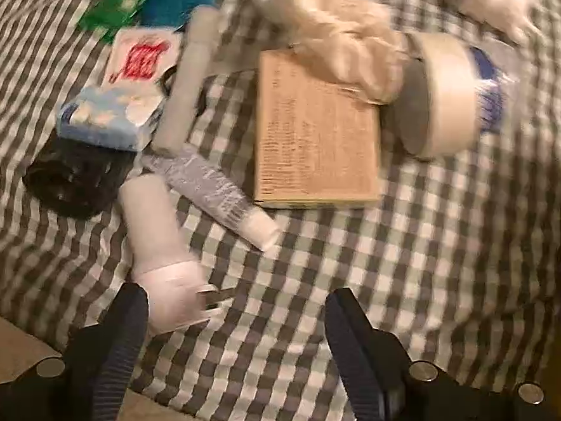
[request] If you cut the photo vertically between the tan booklet and the tube, would the tube be on the right-hand piece?
[reply] No
[request] From the camera's view, which side of the tan booklet should I push, left or right, to slide it toward the white charger plug?
[reply] Right
[request] If the tape roll tows the blue tissue pack behind it, which way is the pair heading in the image, left or right?
[reply] Right
[request] Would moving the tape roll leftward in the camera view bring it horizontally closer to the tube?
[reply] Yes
